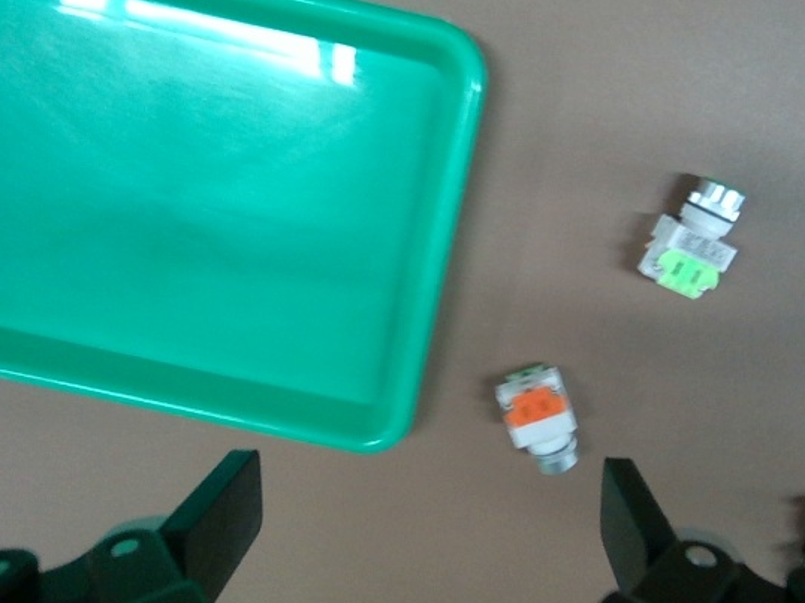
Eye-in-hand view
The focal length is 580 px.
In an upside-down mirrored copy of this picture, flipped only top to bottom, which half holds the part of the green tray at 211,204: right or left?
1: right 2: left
2
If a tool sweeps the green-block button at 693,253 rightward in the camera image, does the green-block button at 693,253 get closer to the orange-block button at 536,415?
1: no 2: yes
1
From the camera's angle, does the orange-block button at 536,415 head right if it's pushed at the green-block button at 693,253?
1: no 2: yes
2
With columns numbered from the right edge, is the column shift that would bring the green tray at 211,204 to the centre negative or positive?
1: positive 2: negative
2
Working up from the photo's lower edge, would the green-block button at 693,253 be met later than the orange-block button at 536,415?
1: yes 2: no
1
